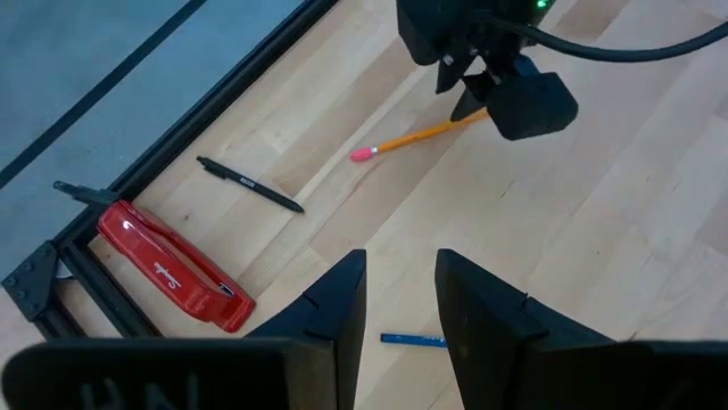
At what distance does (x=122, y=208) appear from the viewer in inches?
14.76

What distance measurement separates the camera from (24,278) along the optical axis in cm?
37.9

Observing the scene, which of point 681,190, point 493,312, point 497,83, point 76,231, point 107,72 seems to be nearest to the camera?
point 493,312

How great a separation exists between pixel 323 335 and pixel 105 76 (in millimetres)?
2077

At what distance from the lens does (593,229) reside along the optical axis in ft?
1.18

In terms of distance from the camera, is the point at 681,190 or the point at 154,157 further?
the point at 154,157

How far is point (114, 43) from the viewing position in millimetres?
1686

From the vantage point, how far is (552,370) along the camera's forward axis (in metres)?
0.05

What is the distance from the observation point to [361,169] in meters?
0.41

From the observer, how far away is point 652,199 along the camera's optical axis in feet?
1.19

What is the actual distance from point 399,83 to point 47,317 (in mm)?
450

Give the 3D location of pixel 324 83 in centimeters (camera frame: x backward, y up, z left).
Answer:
(-44.6, 15.1, 5.2)

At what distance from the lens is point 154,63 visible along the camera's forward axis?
1.55 m

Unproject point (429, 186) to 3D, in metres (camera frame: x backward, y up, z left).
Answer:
(-0.392, 0.023, -0.066)

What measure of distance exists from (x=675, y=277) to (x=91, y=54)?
7.341 feet

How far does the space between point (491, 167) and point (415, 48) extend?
0.17m

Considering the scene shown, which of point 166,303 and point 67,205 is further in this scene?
point 67,205

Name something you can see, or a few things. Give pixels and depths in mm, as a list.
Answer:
- black pen (251, 186): 408 mm
- short blue stick (412, 339): 343 mm
- red stapler (171, 268): 332 mm
